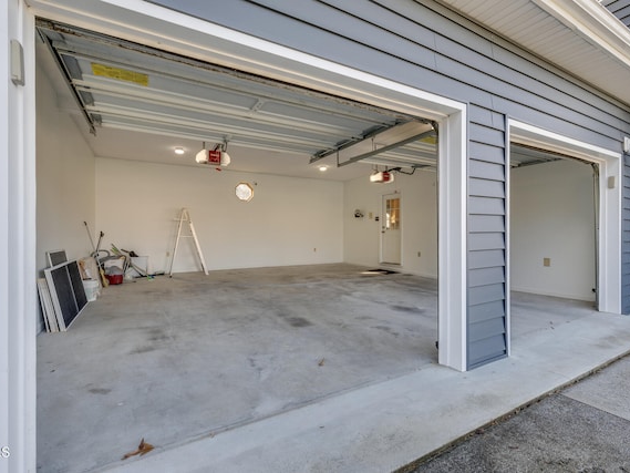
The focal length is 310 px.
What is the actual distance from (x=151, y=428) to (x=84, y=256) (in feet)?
16.1

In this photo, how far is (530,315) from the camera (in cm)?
384

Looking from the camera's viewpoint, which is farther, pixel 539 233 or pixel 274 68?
pixel 539 233

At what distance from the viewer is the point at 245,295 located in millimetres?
4919

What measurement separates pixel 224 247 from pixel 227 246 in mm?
91

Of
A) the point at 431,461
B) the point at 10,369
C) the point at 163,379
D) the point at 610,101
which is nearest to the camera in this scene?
the point at 10,369

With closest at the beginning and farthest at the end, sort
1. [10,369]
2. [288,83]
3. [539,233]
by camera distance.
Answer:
[10,369]
[288,83]
[539,233]

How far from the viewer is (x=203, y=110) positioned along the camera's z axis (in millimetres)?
3313

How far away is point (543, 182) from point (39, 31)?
6.54m

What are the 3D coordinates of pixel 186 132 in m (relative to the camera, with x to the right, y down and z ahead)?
(-1.81, -1.46, 4.25)

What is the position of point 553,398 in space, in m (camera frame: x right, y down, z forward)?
(1.48, 1.01, 1.95)

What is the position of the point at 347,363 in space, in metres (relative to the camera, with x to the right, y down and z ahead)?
(0.25, 0.99, 2.40)

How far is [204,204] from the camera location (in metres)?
7.56

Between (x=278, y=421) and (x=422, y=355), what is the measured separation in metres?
1.41

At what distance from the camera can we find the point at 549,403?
1.89m

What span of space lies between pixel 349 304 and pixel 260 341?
1775mm

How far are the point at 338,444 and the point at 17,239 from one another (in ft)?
5.14

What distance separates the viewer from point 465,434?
5.10ft

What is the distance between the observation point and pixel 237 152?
5.92 m

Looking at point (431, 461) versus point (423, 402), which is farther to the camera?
point (423, 402)

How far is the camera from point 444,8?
209cm

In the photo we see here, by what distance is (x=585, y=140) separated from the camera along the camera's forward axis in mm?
3177

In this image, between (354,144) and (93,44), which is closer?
(93,44)
